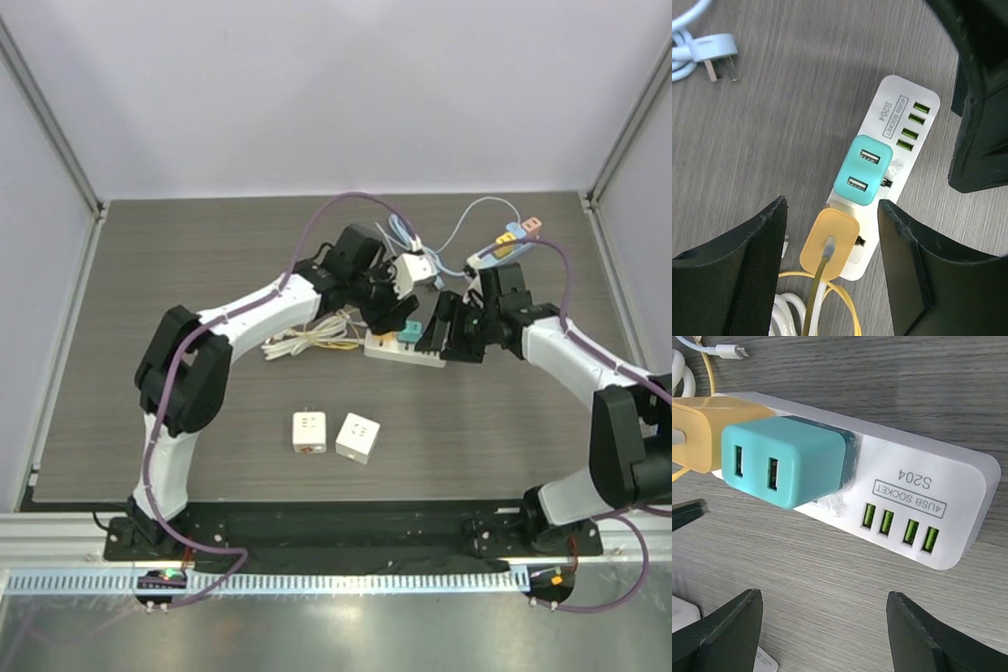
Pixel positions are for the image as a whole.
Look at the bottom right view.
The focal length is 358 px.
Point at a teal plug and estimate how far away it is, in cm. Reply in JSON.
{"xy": [782, 459], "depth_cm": 12.9}
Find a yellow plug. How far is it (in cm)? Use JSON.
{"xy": [695, 422], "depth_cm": 15.1}
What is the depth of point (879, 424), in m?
0.177
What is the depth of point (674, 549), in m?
0.329
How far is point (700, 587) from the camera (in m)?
0.327
